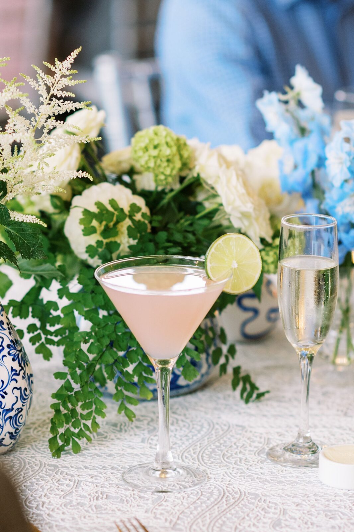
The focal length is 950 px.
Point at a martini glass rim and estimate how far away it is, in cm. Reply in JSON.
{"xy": [169, 262], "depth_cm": 79.4}
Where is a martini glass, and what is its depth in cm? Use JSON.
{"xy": [163, 338], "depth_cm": 76.4}
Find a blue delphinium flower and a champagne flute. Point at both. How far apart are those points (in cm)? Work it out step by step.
Blue delphinium flower: at (298, 131), depth ≈ 94.6 cm
Champagne flute: at (305, 312), depth ≈ 78.8 cm
Difference in the image plane ≈ 17.2 cm
Depth difference = 94.6 - 78.8 = 15.8 cm
Total distance = sqrt(difference in the image plane^2 + depth difference^2) = sqrt(17.2^2 + 15.8^2) = 23.4 cm
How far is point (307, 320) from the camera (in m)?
0.790
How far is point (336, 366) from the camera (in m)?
1.008
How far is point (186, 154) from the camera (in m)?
0.939
